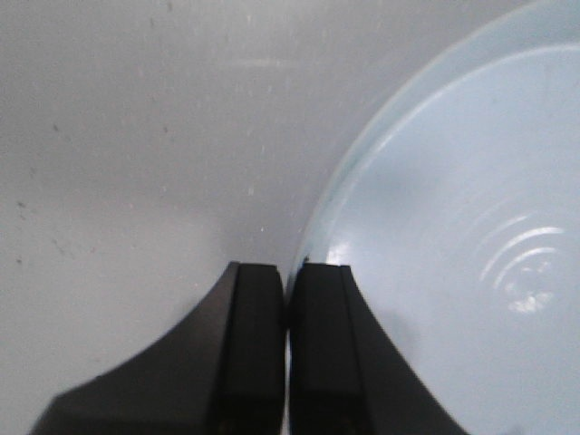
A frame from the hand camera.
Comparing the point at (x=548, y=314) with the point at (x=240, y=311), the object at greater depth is the point at (x=548, y=314).
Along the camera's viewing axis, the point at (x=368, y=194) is 137 millimeters out.
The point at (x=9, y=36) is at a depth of 136 millimeters.
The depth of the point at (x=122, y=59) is 139 millimeters.
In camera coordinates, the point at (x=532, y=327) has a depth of 147 millimeters.
